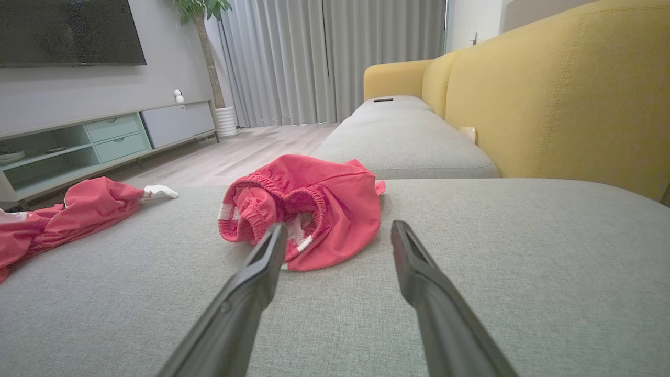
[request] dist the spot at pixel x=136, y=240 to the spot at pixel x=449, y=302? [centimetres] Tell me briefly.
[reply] My estimate is 42.5 cm.
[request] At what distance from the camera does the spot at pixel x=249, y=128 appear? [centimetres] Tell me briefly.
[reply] I'd estimate 416.4 cm.
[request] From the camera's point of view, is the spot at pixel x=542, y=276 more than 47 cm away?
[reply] no
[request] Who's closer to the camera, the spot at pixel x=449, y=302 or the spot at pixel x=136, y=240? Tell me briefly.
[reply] The nearer one is the spot at pixel x=449, y=302.
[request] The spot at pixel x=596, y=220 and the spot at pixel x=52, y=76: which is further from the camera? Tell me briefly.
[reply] The spot at pixel x=52, y=76 is farther.
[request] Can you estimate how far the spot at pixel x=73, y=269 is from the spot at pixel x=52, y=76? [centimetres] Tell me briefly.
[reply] approx 253.6 cm
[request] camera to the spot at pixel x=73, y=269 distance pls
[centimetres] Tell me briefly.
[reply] Approximately 31.5 cm.
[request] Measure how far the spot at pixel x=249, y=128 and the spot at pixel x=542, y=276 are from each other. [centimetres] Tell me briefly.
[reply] approx 445.6 cm
